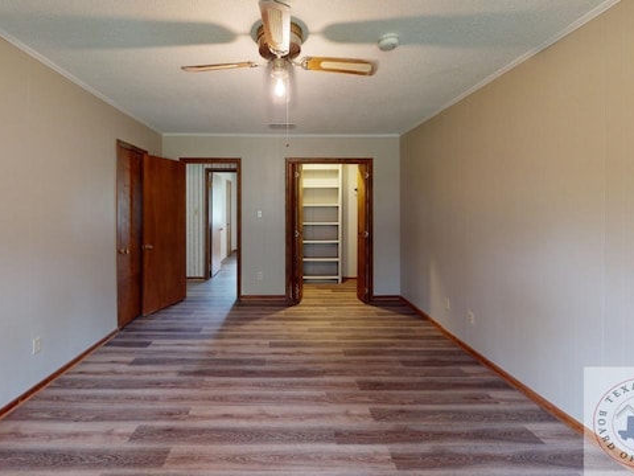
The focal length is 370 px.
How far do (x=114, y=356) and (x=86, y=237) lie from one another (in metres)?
1.09

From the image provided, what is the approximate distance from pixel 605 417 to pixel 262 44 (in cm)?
285

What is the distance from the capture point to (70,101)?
2.82 metres

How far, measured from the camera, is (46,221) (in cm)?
251

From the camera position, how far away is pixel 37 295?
2.43 metres

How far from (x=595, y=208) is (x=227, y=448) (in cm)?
241

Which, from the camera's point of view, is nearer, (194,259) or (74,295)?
(74,295)

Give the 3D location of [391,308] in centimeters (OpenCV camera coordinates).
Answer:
(97, 94, 498)

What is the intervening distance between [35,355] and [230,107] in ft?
9.08

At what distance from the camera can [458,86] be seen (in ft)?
10.9

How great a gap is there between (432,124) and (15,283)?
4155mm

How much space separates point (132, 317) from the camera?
4070 millimetres

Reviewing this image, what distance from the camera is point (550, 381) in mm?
2515

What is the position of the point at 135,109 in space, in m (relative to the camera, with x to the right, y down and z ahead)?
(-1.93, -1.37, 3.70)

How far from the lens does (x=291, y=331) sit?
3963mm

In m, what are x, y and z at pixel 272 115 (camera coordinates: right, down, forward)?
(-0.52, -1.38, 4.09)

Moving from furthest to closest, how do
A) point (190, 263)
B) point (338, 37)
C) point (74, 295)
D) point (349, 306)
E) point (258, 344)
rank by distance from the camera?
point (190, 263), point (349, 306), point (258, 344), point (74, 295), point (338, 37)

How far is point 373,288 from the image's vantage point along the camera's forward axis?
533 cm

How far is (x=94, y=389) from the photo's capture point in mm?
2509

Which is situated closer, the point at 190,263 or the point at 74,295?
the point at 74,295

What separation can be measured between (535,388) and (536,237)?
102 centimetres

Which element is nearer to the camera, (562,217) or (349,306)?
(562,217)

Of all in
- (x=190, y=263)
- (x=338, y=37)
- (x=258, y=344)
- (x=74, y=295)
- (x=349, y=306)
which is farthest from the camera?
(x=190, y=263)
